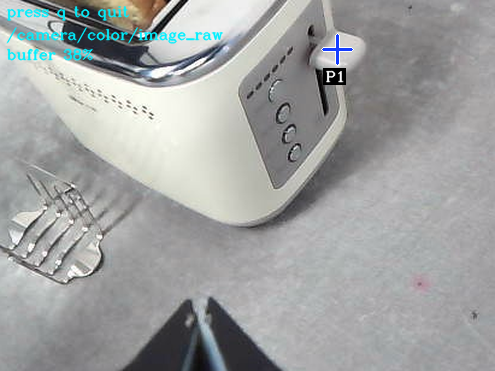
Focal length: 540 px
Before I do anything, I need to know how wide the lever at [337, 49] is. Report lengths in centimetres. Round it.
3 centimetres.
